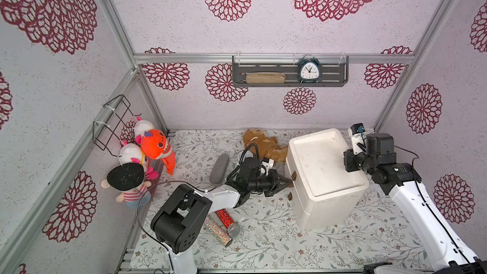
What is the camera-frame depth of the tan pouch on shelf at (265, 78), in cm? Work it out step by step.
Opposite edges: (245, 78), (285, 78)
True size ≈ 16.6 cm
Apparent size = 285 - 245 = 40 px
Focal length ≈ 220 px
Depth = focal length × true size / apparent size = 220 × 16.6 / 40 = 91.3 cm
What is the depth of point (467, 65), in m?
0.733
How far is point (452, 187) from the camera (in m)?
0.801
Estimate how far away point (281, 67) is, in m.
0.961
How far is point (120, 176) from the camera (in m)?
0.773
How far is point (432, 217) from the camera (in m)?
0.454
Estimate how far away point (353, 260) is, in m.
0.818
